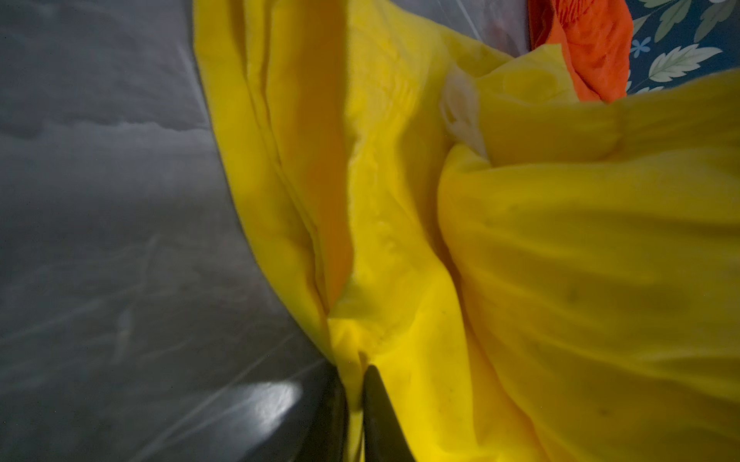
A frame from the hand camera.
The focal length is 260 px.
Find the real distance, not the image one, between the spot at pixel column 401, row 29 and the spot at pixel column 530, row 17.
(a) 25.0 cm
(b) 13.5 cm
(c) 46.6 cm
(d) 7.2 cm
a
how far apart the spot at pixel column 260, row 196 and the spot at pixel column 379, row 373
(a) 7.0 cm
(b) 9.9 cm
a
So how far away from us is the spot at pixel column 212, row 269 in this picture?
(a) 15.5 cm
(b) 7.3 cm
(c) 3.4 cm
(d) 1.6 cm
b
